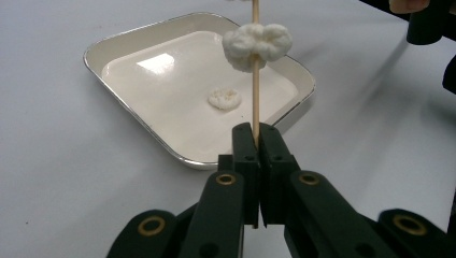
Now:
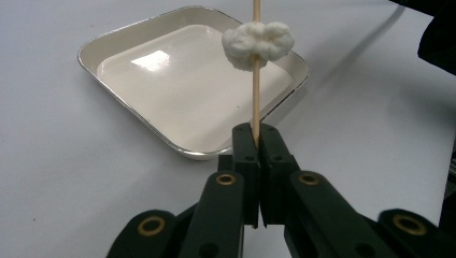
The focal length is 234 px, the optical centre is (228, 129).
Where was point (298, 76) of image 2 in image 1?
[304, 89]
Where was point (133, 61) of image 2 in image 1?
[139, 63]
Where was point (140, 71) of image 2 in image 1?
[145, 74]
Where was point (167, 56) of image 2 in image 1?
[173, 60]
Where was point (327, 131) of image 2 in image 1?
[331, 146]
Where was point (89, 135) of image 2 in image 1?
[90, 138]
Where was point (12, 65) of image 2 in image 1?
[17, 62]
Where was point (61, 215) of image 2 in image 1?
[55, 219]
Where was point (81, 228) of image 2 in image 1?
[74, 234]
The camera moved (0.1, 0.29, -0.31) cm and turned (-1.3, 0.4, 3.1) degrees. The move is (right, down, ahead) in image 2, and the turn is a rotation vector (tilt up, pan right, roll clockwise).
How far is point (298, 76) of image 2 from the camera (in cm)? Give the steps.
Same point in image 1: (304, 89)
Lens distortion: small
With the camera's turn undone = (304, 89) rotated by (1.3, -0.4, -3.1) degrees = (300, 80)
Shift in y = 80 − 76 = 4 px, too small to triangulate
Estimated depth ≈ 21.5 cm
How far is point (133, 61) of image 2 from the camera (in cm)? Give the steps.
Same point in image 1: (139, 63)
Lens distortion: small
With the camera's turn undone = (139, 63) rotated by (1.3, -0.4, -3.1) degrees = (133, 62)
Shift in y = 62 − 61 = 1 px, too small to triangulate
Estimated depth ≈ 20.5 cm
